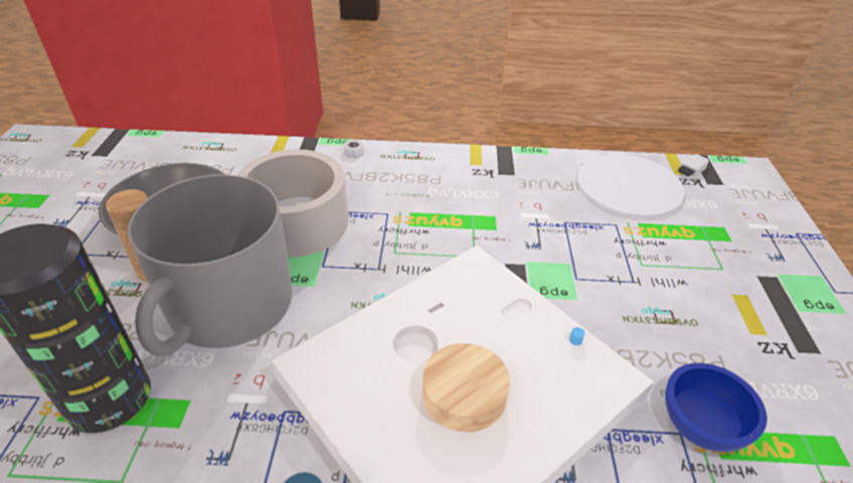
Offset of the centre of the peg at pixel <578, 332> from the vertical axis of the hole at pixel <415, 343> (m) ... 0.112
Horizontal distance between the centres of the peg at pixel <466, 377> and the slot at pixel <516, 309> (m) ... 0.084
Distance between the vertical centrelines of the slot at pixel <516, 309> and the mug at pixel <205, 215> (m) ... 0.221
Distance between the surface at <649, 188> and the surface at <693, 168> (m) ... 0.061
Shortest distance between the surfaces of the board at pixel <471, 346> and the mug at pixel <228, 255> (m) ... 0.038
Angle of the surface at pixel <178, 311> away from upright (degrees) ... 2
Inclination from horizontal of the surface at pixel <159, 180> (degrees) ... 45
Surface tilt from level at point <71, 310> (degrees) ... 90
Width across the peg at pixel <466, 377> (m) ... 0.054
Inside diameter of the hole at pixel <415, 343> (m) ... 0.032
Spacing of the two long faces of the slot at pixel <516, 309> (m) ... 0.014
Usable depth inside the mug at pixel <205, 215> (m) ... 0.081
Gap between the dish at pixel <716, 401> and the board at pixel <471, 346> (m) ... 0.008
